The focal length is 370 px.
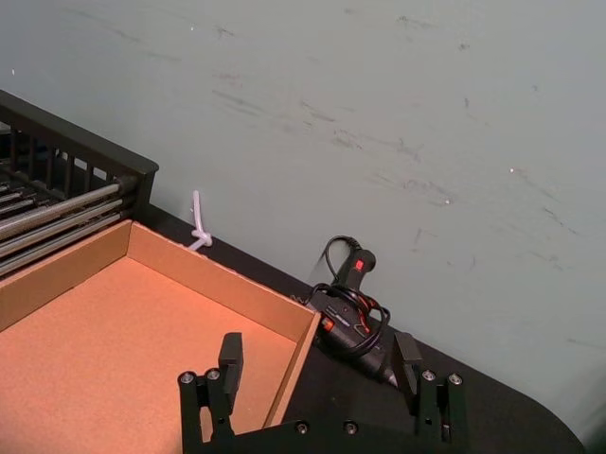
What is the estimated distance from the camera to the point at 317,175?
397 mm

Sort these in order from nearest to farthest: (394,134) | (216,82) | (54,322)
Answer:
(54,322) < (394,134) < (216,82)

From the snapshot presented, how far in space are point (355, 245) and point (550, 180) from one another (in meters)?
0.192

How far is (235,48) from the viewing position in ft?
1.239

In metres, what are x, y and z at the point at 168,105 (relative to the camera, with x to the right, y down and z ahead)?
(-0.156, -0.145, 0.422)

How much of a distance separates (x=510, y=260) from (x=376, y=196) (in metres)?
0.148

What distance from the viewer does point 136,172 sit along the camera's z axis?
33.6cm

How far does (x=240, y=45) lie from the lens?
375 mm

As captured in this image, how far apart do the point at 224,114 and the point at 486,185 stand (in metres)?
0.278

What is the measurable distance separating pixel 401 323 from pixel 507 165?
0.663 ft

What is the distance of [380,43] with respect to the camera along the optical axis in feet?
1.110

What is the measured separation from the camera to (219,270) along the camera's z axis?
340 mm

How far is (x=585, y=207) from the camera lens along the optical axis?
1.102 ft

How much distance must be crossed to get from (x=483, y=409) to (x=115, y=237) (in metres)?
0.381

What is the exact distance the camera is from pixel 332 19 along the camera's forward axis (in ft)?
1.124

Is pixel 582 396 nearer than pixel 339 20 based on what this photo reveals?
No

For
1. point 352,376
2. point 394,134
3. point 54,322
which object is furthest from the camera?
point 394,134

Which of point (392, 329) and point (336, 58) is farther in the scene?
point (392, 329)

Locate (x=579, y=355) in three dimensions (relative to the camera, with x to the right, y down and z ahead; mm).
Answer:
(286, 128, 384)

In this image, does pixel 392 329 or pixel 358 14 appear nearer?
pixel 358 14

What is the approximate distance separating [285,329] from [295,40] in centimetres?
27.6

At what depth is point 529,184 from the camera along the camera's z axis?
1.124 ft

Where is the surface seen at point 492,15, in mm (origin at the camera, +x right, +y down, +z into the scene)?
(156, -181, 308)
